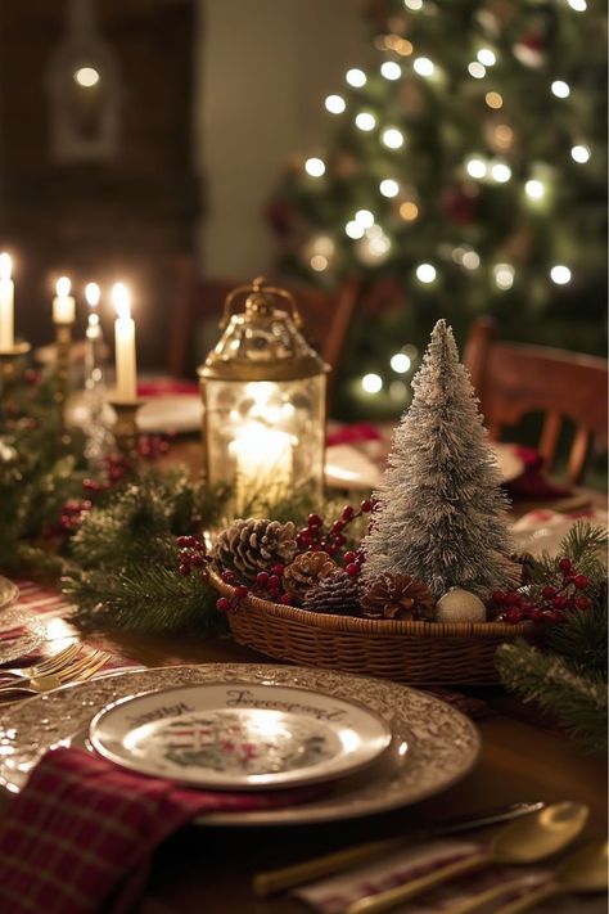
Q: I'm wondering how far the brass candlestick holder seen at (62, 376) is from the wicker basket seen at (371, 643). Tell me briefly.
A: It comes to 0.92m.
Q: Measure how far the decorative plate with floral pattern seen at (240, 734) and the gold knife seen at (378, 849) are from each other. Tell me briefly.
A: My estimate is 0.16m.
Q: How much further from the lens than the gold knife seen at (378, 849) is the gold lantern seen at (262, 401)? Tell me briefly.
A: Around 0.65m deeper.
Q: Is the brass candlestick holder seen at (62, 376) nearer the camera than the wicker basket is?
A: No.
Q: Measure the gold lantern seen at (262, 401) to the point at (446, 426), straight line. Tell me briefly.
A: The distance is about 0.36m.
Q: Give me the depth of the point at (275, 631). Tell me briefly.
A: About 1.75m.
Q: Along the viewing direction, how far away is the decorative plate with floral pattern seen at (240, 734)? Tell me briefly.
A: 1.54m from the camera.
